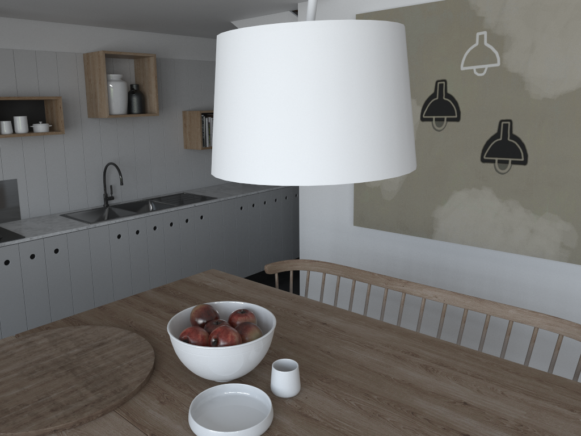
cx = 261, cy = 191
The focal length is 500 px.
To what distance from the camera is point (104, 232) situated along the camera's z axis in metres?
3.48

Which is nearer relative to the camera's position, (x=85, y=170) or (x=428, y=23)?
(x=428, y=23)

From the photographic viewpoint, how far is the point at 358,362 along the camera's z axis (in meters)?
1.53

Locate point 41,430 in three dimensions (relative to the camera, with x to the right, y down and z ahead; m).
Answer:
(-0.53, 0.58, 1.22)

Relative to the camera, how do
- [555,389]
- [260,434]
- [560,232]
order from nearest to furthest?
[260,434] < [555,389] < [560,232]

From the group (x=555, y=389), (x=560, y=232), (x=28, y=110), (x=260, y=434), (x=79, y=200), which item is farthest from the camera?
(x=79, y=200)

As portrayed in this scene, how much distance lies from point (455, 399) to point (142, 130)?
137 inches

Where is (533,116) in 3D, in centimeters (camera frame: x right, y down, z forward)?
(123, -34, 227)

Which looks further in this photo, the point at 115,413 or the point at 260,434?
the point at 115,413

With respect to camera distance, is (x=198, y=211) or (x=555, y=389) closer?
(x=555, y=389)

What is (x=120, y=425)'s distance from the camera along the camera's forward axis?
125 centimetres

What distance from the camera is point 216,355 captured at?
1.31 m

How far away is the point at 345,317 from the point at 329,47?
4.01 ft

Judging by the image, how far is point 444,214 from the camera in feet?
8.61

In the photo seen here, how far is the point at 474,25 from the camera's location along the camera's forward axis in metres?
2.39

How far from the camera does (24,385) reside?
1.41 metres

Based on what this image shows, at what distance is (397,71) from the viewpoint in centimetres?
95

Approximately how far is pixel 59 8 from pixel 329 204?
6.93 feet

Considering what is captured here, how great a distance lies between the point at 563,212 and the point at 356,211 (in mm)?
1087

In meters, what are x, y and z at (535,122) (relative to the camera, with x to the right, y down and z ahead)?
(1.24, -0.31, 2.27)

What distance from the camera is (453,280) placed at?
270 centimetres

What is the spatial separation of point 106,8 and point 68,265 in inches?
66.0

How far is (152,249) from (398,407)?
9.03ft
